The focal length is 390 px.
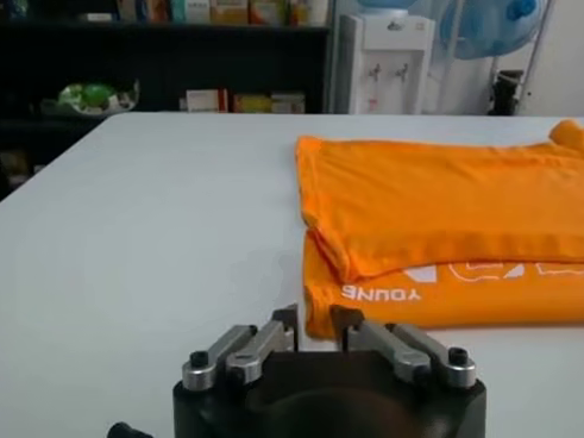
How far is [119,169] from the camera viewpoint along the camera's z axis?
42.5 centimetres

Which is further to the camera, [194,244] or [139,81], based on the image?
[139,81]

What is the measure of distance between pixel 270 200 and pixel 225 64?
1.548 meters

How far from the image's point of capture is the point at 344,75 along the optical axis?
1.557 metres

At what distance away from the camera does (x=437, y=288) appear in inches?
10.27

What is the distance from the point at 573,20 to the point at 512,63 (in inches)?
11.62

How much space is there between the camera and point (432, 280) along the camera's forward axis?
27.0 centimetres

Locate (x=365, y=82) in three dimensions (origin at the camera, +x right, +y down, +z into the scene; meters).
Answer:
(0.277, -0.510, 1.476)

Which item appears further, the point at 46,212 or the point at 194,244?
the point at 46,212

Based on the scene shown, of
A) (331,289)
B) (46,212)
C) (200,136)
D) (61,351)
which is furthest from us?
(200,136)

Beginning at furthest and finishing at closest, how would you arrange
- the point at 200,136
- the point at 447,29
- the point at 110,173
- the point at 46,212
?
the point at 447,29, the point at 200,136, the point at 110,173, the point at 46,212

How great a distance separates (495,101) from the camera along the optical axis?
179.9 cm

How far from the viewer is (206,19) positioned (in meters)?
1.573

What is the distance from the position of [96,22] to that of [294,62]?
0.794 m

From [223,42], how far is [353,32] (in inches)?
23.79

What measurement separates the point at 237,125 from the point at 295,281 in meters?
0.349

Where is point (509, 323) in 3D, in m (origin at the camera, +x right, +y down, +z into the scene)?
(0.134, 0.064, 0.237)

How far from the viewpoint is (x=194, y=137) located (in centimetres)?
51.8

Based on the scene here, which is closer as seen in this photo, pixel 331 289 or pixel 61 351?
pixel 61 351

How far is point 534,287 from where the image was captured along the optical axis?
260 millimetres

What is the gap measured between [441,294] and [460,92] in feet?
6.160

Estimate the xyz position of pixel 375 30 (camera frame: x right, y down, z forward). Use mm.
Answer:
(291, -656, 1371)

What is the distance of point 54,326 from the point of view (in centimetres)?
22.9
